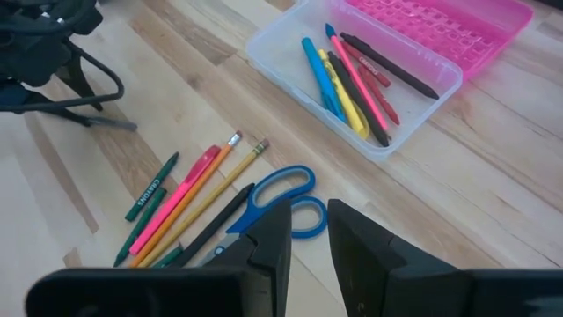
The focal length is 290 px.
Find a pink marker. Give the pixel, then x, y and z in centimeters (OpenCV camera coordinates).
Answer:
[168, 205], at (-11.7, 4.6, 29.2)

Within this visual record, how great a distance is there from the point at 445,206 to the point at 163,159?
0.987 ft

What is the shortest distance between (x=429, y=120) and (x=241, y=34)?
0.900ft

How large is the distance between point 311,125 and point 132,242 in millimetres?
225

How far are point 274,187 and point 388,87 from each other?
0.176 metres

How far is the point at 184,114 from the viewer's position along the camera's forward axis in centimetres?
35.3

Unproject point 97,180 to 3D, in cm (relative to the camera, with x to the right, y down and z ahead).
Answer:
(-21.2, 2.3, 32.5)

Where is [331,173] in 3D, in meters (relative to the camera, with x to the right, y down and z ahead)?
(0.051, 0.013, 0.296)

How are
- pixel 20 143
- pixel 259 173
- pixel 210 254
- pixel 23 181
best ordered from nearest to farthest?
pixel 210 254 < pixel 259 173 < pixel 23 181 < pixel 20 143

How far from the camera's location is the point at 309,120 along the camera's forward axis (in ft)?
1.076

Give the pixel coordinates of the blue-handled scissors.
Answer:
[257, 211]

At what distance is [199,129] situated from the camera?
0.340m

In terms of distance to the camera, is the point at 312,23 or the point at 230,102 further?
the point at 312,23

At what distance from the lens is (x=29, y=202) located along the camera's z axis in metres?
0.324

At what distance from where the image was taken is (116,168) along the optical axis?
0.329 metres

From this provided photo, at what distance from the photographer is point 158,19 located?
1.453ft

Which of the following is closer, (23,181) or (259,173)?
(259,173)

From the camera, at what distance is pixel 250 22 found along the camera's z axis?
414mm

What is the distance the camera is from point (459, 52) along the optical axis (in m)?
0.340
